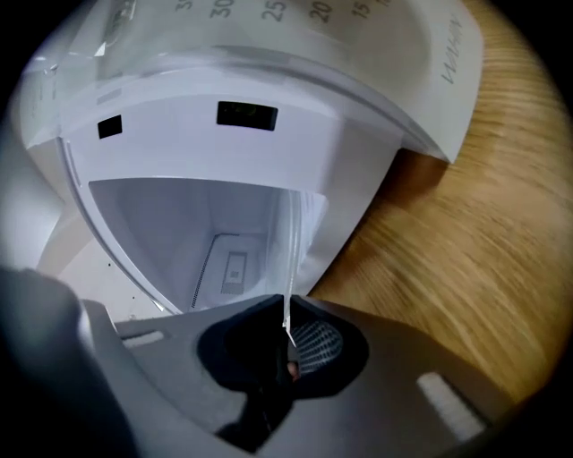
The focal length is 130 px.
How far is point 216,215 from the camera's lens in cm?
35.3

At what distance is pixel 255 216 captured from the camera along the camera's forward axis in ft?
1.248

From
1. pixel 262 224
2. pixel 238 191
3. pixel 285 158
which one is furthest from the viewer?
pixel 262 224

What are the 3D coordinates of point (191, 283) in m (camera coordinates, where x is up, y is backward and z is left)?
(-0.120, -0.242, 0.206)

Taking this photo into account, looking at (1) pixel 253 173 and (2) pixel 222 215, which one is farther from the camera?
(2) pixel 222 215

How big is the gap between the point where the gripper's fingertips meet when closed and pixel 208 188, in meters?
0.304

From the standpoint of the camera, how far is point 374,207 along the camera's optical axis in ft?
0.302

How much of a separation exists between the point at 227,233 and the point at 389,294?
0.417 m

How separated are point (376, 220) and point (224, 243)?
39.0 cm

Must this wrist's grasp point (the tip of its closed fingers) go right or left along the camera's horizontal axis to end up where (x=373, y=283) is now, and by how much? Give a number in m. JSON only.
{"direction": "right", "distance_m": 0.072}

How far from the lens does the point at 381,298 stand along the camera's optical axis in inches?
3.03

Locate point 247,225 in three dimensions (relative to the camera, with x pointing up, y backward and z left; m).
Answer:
(0.005, -0.398, 0.119)

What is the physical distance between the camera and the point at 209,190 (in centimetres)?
30.4

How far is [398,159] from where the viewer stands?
0.070 meters

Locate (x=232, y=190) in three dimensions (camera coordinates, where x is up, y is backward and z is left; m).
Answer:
(0.092, -0.320, 0.137)

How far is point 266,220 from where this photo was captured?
397 millimetres

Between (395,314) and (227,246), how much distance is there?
399 millimetres

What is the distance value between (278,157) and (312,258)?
0.261 feet

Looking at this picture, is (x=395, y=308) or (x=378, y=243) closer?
(x=395, y=308)

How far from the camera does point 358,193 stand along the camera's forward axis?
71 millimetres

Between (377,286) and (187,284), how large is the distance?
31.6 centimetres

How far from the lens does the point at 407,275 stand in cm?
6.2

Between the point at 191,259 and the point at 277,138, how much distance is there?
31.7cm

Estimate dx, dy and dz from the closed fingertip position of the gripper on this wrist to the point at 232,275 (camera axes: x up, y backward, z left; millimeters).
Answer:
(-72, -216, 133)

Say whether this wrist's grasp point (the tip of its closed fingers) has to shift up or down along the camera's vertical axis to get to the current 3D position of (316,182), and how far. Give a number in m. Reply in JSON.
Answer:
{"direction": "up", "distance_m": 0.076}

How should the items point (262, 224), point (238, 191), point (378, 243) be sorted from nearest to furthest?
1. point (378, 243)
2. point (238, 191)
3. point (262, 224)

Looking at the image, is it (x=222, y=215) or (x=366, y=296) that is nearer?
(x=366, y=296)
